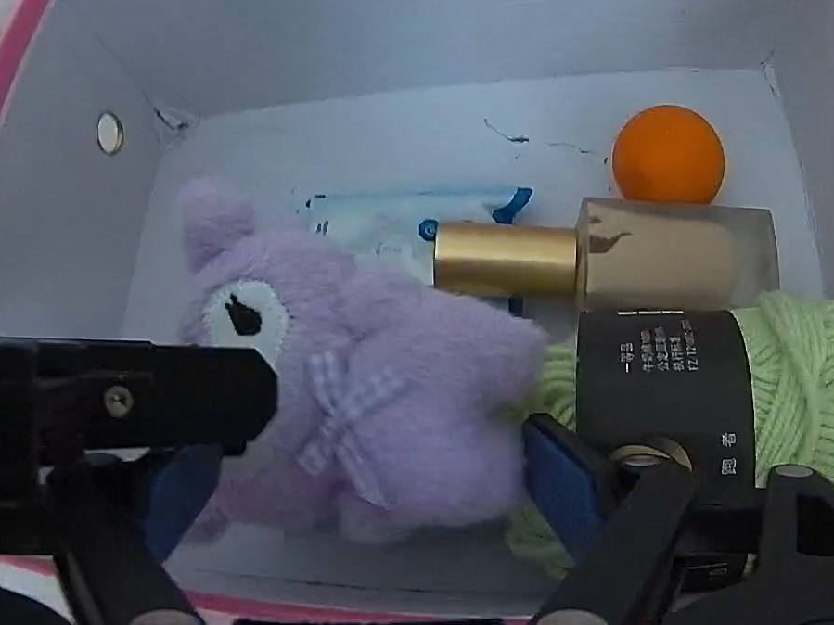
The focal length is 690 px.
- If a horizontal line swept down the image from its top edge, which would it touch first, the purple plush or the gold tube?
- the gold tube
- To touch the gold tube, would the camera have to travel farther than the purple plush is from it?
- yes
- With only the camera's flash lighting them and equally reflective surfaces, which should I tell someone will look dimmer, the gold tube or the purple plush?
- the gold tube
